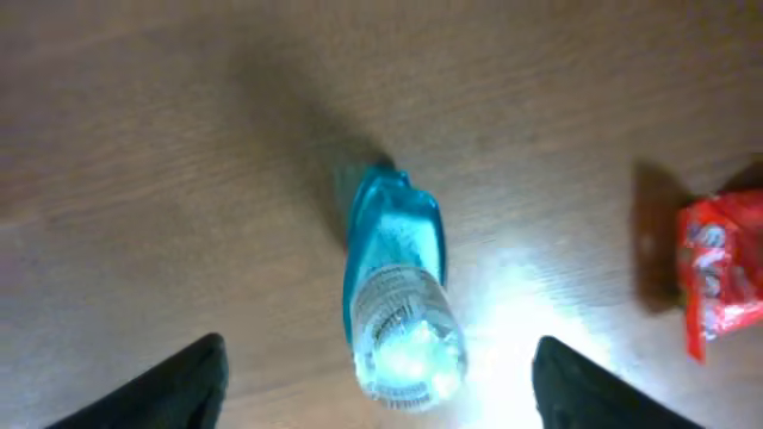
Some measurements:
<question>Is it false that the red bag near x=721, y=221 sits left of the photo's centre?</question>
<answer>yes</answer>
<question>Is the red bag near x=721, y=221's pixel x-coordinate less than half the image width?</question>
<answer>no</answer>
